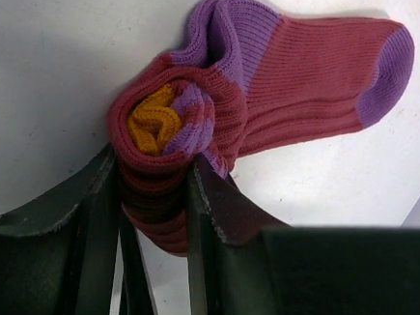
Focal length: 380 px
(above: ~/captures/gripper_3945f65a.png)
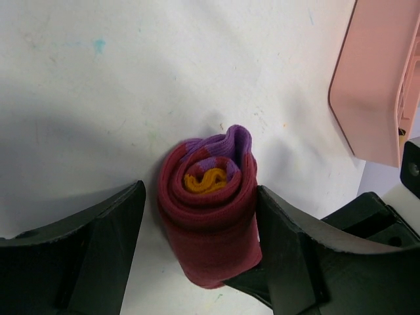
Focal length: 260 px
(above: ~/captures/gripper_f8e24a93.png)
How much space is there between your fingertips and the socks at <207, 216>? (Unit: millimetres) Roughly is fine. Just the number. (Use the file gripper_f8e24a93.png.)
19

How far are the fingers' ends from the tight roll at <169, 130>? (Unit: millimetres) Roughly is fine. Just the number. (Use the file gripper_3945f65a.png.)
17

